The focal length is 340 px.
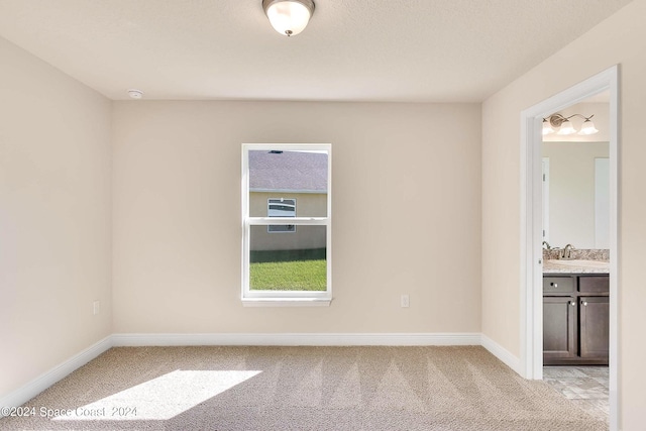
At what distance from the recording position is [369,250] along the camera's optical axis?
11.4ft

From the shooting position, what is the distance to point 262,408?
2.33 meters

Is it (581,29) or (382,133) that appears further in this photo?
(382,133)

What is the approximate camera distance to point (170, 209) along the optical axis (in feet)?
11.2

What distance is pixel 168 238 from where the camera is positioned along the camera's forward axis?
135 inches

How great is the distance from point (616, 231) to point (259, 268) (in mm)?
2871

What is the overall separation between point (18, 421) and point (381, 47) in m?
3.36

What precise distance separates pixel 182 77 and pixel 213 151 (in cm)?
80

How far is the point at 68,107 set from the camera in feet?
9.14

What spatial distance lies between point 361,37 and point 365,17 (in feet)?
0.73

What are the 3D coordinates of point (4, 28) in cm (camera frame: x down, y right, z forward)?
(-113, -193, 208)

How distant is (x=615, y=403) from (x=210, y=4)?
3.11 meters

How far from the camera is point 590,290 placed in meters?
2.96

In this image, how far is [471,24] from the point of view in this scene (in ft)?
6.65

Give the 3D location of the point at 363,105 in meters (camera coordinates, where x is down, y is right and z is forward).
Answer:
(-1.10, 0.41, 3.45)

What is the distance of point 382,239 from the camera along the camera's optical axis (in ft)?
11.4

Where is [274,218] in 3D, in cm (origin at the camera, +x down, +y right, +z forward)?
(3, -50, 354)

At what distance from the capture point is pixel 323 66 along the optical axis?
2584mm

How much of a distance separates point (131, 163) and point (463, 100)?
333 centimetres

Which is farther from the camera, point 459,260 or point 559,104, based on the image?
point 459,260

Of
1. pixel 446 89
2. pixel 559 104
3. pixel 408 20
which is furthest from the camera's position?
pixel 446 89

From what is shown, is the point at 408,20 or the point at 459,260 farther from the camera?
the point at 459,260

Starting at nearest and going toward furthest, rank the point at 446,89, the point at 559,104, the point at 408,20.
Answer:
the point at 408,20 → the point at 559,104 → the point at 446,89
